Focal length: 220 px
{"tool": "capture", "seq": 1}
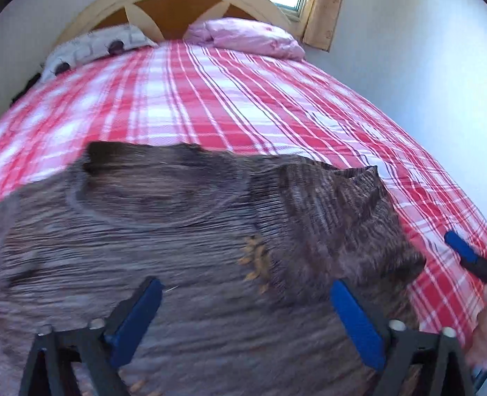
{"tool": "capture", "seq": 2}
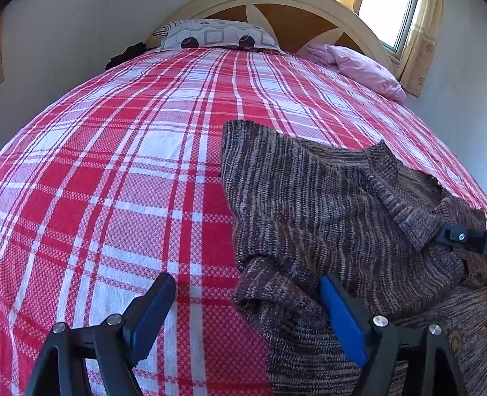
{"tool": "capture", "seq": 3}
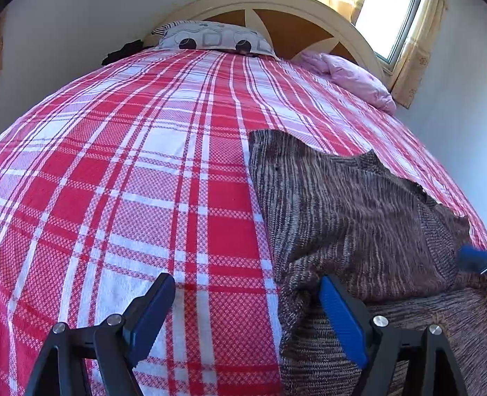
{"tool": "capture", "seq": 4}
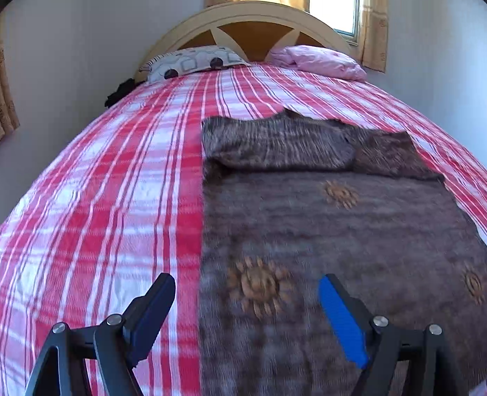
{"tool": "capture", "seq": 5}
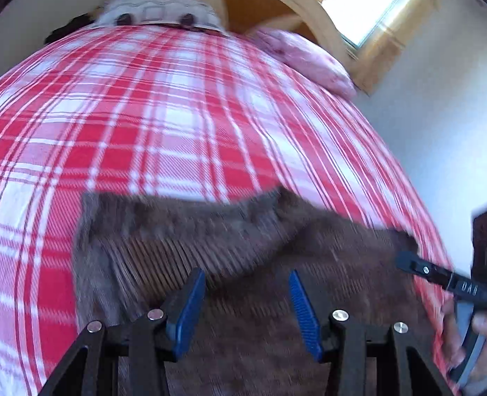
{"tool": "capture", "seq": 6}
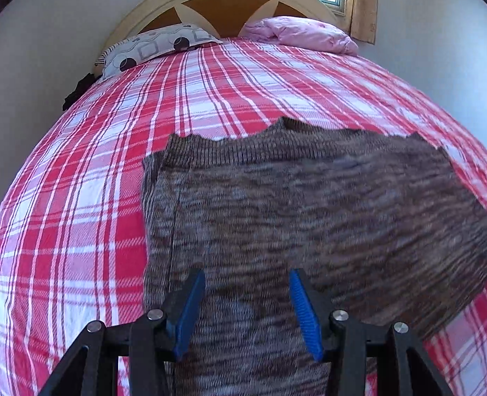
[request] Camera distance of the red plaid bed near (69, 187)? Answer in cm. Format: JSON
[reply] {"estimate_cm": 22.0}
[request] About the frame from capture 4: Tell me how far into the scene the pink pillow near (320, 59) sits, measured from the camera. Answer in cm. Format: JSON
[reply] {"estimate_cm": 101.6}
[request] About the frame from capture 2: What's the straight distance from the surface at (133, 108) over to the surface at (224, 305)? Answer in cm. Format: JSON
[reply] {"estimate_cm": 25.6}
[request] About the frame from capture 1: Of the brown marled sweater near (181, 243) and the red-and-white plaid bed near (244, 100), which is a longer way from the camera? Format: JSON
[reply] {"estimate": "red-and-white plaid bed"}
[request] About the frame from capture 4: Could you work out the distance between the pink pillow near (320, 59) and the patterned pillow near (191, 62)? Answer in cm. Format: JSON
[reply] {"estimate_cm": 72.4}
